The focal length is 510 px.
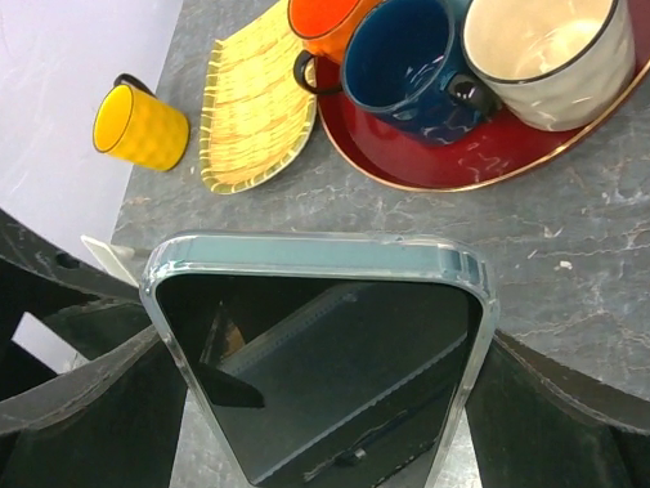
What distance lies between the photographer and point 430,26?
35.9 centimetres

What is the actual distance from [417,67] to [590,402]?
36.6 cm

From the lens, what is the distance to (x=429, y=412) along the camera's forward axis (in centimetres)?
14.0

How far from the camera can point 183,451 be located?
20.79 inches

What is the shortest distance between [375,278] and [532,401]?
37mm

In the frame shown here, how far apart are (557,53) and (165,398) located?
27.7cm

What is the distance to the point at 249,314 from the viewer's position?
0.115 metres

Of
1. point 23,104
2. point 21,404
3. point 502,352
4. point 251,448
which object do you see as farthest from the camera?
point 23,104

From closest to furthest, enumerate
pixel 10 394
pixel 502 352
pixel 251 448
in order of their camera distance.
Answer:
pixel 502 352 < pixel 251 448 < pixel 10 394

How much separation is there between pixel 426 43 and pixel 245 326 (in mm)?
327

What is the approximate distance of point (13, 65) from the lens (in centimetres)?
66.1

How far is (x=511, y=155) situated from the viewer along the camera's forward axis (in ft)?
1.189

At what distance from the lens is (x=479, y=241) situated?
37.2cm

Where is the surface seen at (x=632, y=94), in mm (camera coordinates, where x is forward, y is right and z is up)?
(325, 201, 98)

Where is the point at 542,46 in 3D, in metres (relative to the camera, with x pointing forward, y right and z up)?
(0.287, 0.125, 0.113)

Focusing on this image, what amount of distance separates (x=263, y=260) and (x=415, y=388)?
0.190ft

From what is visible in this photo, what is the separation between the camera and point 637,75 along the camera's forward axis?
0.300 metres

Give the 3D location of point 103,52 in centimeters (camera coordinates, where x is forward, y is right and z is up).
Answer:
(73.8, -32.3, 28.0)

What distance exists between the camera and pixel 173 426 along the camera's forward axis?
0.122 meters

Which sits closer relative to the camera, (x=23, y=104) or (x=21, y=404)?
(x=21, y=404)

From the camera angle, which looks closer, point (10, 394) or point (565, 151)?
point (10, 394)

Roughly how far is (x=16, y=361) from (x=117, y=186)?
625mm

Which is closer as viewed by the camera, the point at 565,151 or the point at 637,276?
the point at 637,276
